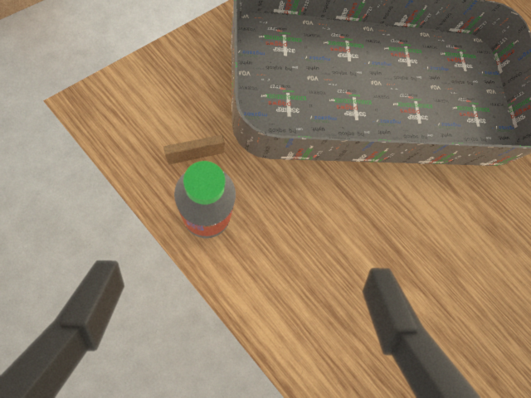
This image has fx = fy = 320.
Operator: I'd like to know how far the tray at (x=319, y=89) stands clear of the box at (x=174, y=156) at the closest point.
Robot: approximately 1.9 cm
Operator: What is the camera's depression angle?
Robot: approximately 72°
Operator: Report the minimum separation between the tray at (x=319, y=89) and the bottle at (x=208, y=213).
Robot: approximately 6.2 cm
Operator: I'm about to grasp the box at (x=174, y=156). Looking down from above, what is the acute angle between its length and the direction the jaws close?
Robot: approximately 18°
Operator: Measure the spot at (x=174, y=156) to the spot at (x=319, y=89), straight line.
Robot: approximately 20.2 cm
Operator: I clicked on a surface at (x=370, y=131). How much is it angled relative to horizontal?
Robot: approximately 0°
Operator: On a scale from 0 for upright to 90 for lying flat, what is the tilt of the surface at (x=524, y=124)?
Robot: approximately 0°
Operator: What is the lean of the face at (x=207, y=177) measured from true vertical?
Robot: approximately 90°
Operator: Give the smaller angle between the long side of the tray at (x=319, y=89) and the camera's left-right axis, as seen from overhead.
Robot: approximately 2°
